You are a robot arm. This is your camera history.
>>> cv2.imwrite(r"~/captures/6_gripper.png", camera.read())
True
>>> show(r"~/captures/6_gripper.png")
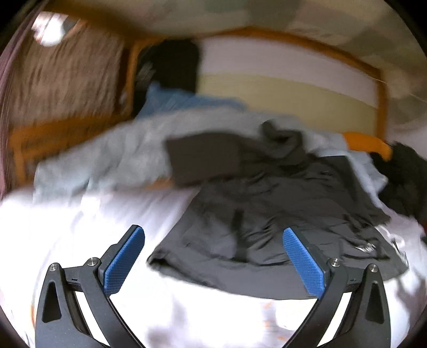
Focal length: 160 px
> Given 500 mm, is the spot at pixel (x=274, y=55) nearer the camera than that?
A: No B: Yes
A
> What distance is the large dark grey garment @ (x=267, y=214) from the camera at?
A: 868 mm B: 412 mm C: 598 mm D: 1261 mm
B
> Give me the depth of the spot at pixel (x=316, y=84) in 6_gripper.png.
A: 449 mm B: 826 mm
B
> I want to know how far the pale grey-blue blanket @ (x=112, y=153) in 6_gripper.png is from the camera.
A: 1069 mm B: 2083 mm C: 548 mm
C
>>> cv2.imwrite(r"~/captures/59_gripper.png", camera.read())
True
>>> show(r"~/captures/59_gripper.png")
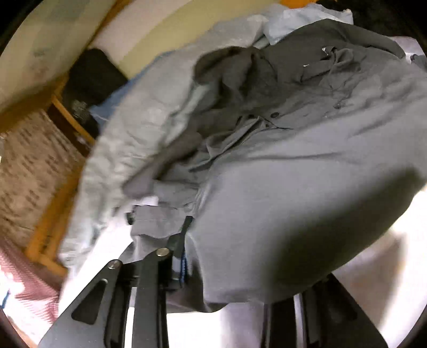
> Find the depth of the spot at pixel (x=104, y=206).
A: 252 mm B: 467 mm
B
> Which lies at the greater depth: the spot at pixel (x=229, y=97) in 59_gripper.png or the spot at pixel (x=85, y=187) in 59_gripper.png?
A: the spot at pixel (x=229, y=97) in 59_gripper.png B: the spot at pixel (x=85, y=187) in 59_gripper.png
B
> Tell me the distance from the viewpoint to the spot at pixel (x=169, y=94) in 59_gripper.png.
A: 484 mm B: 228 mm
A
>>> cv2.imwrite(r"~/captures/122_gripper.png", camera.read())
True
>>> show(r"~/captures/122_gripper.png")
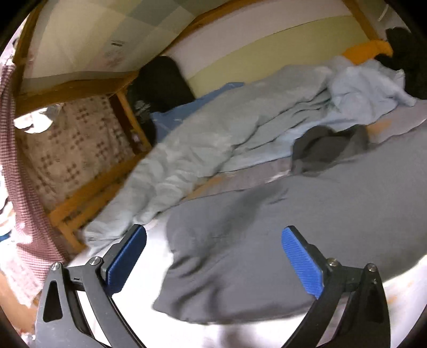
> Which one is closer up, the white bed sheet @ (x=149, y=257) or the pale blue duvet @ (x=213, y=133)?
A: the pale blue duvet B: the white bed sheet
B
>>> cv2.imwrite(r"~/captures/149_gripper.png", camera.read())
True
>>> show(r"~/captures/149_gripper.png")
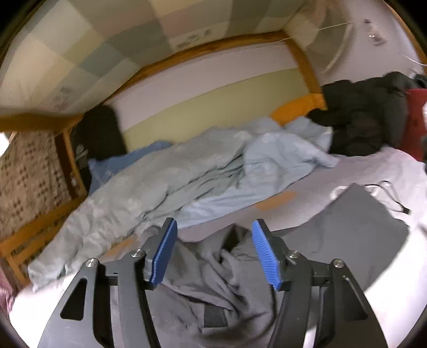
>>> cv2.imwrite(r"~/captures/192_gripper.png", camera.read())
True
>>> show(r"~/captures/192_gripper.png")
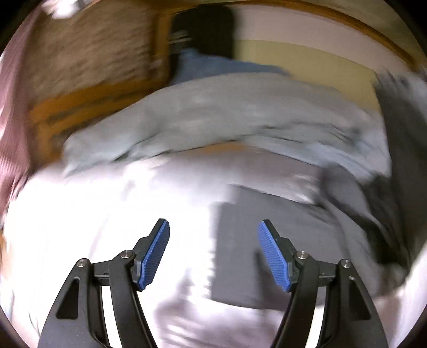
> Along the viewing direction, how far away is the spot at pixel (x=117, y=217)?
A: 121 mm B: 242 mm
B
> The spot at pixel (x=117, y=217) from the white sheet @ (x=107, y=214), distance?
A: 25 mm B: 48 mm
A
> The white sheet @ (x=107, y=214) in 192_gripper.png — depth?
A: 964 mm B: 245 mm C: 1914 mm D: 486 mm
B
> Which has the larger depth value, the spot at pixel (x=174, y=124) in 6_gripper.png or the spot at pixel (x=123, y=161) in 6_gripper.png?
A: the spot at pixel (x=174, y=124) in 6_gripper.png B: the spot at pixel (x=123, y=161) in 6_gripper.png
A
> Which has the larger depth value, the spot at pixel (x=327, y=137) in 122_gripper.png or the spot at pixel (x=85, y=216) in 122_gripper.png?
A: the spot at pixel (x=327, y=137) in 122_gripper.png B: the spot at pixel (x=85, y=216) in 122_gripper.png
B
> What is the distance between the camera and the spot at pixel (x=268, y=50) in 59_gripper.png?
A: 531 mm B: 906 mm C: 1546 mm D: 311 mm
D
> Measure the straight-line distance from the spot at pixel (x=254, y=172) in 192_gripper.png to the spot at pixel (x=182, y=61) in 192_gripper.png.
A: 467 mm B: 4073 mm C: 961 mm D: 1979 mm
C
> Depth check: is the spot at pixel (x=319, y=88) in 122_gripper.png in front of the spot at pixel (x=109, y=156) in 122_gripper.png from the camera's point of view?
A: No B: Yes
B
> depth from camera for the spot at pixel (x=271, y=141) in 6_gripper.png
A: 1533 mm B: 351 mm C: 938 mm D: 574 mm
D
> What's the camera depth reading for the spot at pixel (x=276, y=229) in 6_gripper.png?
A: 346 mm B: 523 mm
A
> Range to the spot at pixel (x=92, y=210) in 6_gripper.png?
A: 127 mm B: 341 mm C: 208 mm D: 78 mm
B
